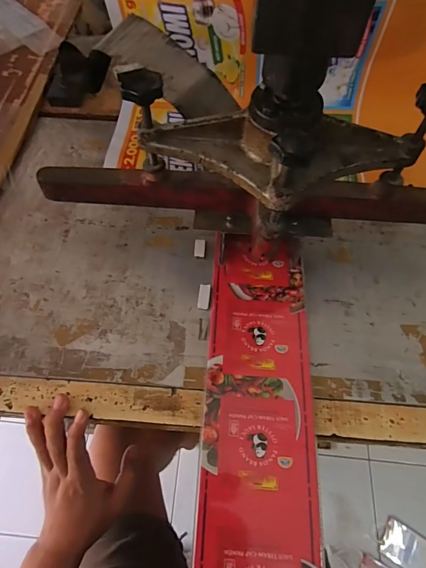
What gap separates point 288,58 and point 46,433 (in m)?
0.38

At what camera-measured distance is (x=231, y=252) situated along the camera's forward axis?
439 millimetres

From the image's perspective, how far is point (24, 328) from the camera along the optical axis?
1.259ft

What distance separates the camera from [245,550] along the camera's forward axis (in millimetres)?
294

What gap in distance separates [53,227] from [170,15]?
13.03 inches

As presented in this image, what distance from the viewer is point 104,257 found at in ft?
1.43

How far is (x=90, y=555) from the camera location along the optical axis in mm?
476

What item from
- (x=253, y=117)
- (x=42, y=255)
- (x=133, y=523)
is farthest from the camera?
(x=133, y=523)

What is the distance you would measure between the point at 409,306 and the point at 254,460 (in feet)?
0.80

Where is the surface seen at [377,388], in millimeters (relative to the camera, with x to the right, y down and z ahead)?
(165, 105, 365)

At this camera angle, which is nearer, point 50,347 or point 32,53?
point 50,347

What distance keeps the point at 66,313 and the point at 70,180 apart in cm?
14.3

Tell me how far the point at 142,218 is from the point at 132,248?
48 mm

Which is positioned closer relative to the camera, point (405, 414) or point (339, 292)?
point (405, 414)

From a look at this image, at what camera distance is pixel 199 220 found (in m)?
0.42

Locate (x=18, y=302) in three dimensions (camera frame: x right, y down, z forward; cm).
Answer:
(-21.7, 2.1, 39.9)

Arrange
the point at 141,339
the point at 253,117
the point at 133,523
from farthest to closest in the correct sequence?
the point at 133,523, the point at 141,339, the point at 253,117

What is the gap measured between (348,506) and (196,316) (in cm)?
101.8

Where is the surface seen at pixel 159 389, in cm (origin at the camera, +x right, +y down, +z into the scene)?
(-5.4, 10.6, 36.0)

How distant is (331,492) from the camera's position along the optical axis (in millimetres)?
1082

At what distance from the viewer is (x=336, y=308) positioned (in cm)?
40.9

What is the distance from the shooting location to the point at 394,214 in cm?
39.8

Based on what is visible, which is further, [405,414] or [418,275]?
[418,275]
